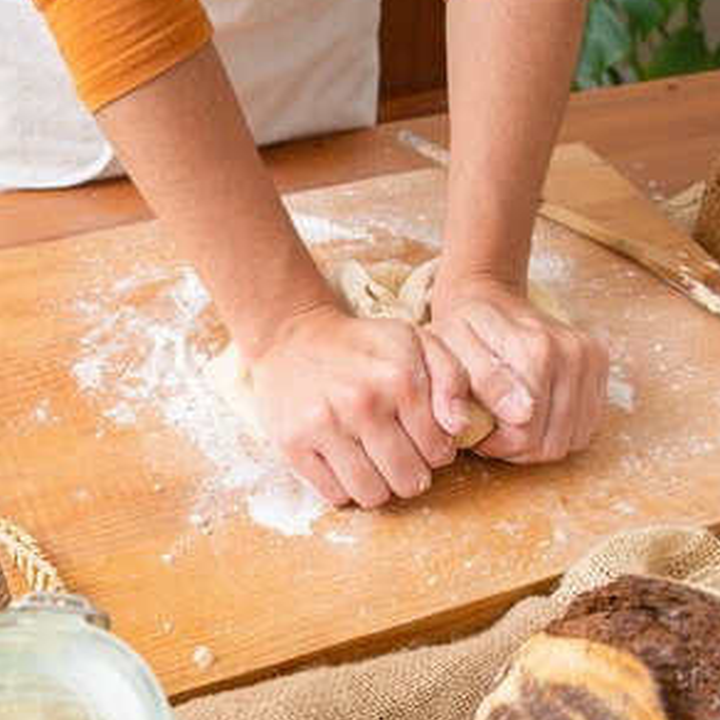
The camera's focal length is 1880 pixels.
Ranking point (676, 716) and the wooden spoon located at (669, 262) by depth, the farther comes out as the wooden spoon located at (669, 262).
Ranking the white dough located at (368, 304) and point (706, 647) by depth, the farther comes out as the white dough located at (368, 304).
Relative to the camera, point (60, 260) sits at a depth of 112.2 cm.
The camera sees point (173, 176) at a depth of 96.8 cm.
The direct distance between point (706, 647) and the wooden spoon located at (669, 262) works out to 41.9 cm.
